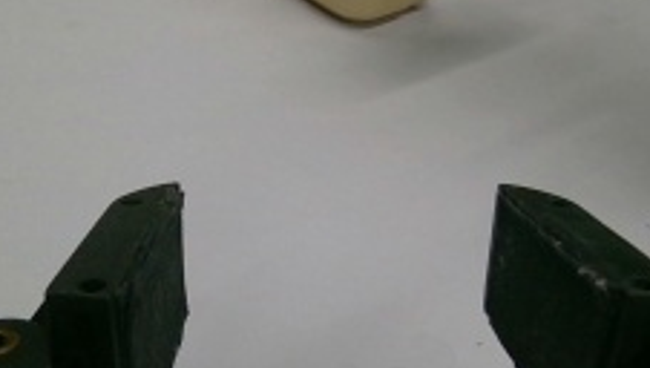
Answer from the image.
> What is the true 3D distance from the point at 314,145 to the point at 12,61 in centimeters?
Around 13.3 centimetres.
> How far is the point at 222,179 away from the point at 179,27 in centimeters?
Around 11.3 centimetres.
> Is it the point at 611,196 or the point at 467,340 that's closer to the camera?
The point at 467,340.
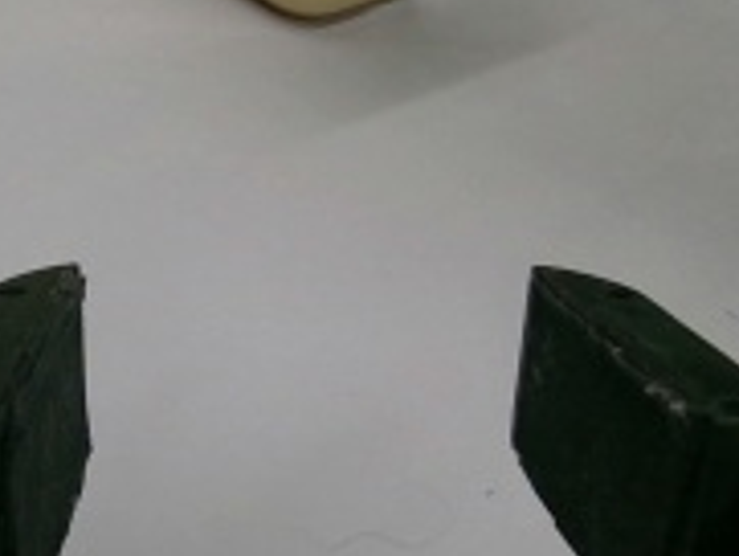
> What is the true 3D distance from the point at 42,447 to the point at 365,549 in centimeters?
Around 11.0 centimetres.
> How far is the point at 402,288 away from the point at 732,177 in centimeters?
Around 16.0 centimetres.
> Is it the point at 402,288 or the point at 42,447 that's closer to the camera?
The point at 42,447.
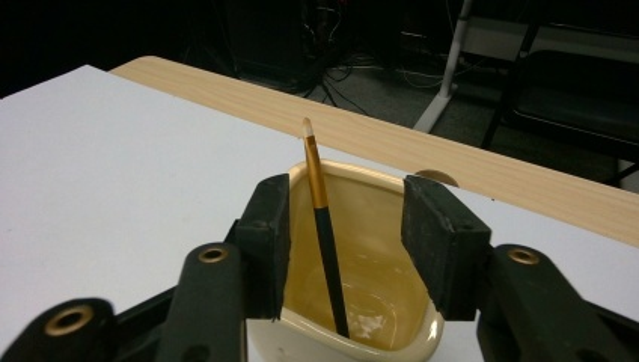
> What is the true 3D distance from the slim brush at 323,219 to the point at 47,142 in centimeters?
Around 38.3 centimetres.
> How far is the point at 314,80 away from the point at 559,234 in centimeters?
Around 159.5 centimetres.
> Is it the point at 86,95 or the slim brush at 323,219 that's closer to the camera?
The slim brush at 323,219.
